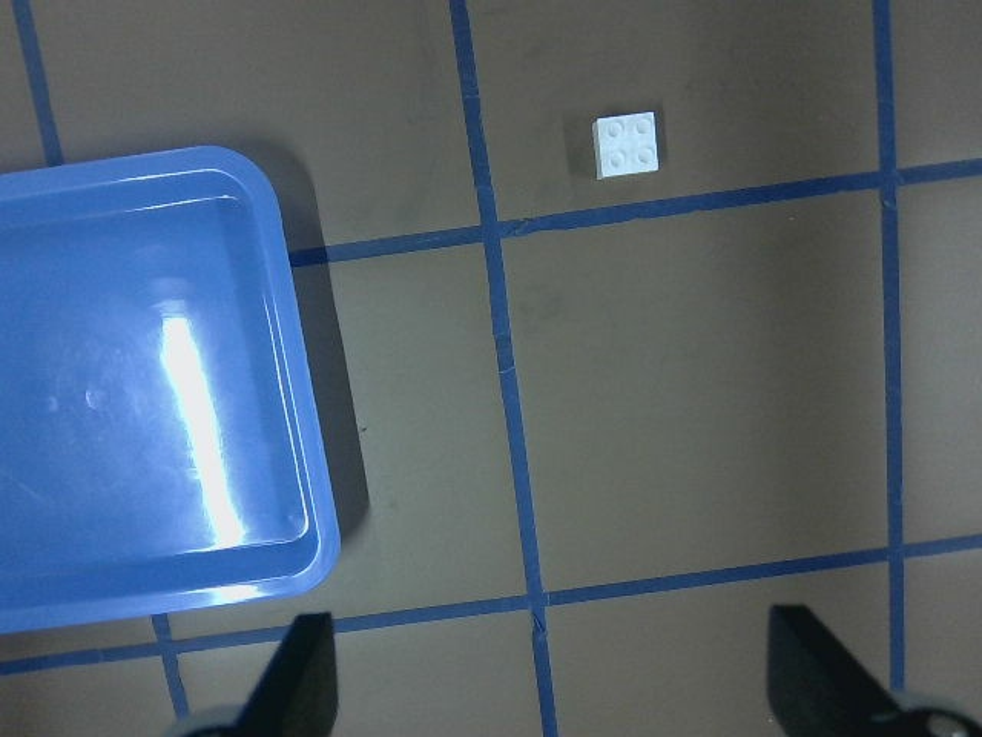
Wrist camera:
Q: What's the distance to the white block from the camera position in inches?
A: 15.5
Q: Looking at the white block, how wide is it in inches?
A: 1.3
